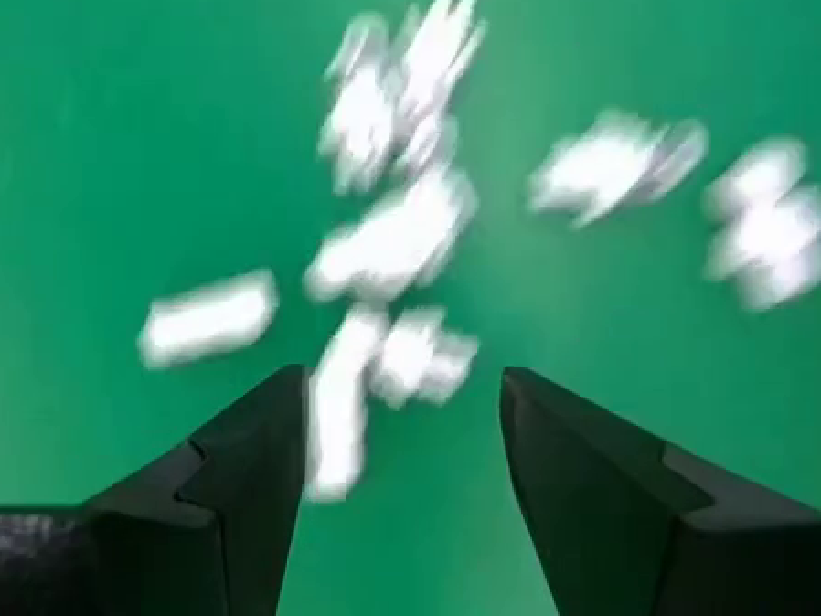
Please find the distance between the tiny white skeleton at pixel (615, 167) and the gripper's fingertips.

Approximately 10.9 cm.

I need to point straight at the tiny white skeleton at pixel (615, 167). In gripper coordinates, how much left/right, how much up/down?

Right: 6.8 cm, up: 2.8 cm.

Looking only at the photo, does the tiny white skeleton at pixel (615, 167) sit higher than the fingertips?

Yes.

